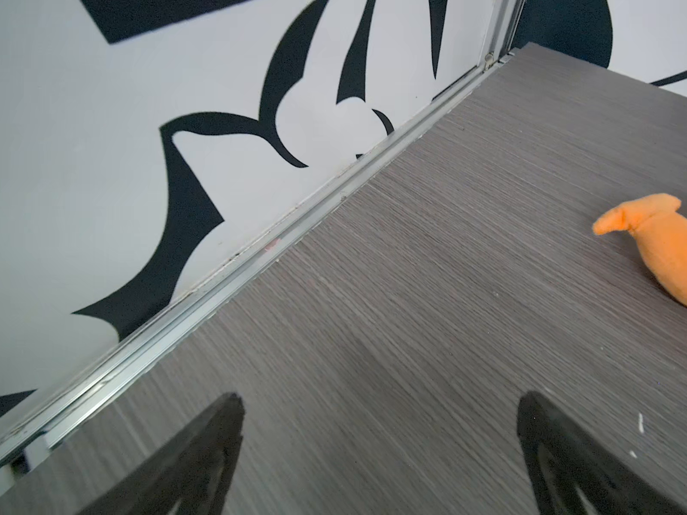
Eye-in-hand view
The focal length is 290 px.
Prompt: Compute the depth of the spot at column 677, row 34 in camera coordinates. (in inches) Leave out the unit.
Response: 11.9

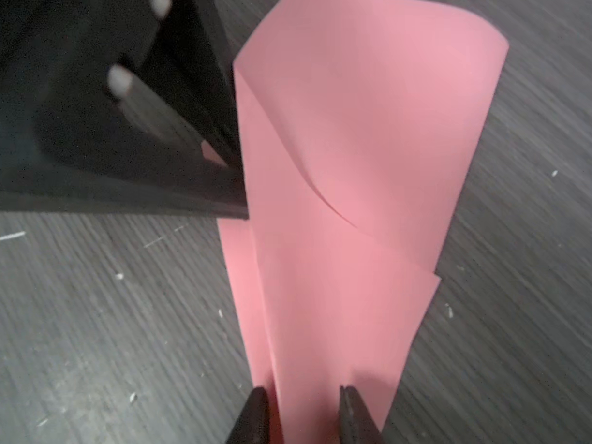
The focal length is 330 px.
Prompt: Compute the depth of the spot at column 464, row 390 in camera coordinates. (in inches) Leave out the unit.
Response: 4.0

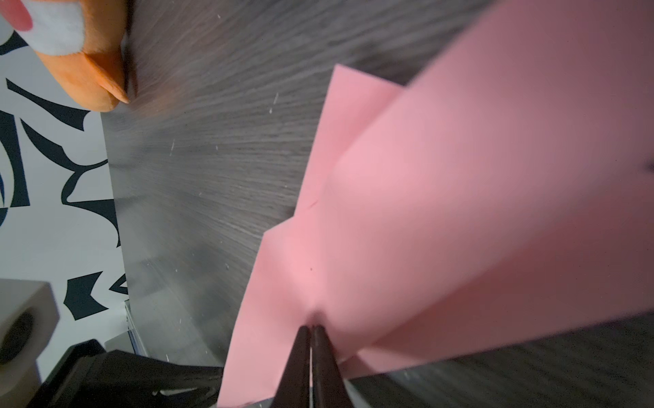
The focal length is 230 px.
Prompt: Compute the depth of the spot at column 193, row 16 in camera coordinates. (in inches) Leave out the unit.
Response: 5.3

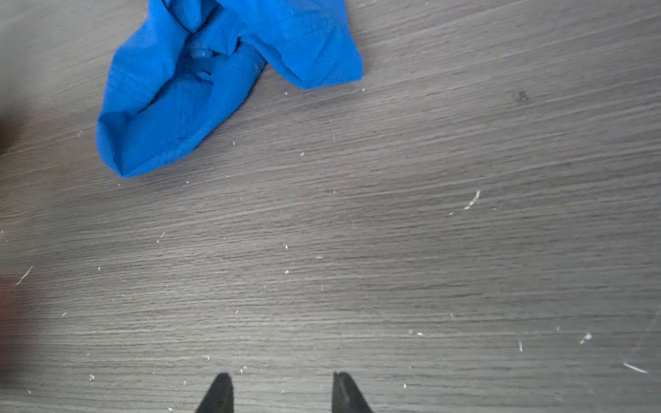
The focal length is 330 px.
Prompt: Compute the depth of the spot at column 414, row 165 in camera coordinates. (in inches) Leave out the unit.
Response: 7.8

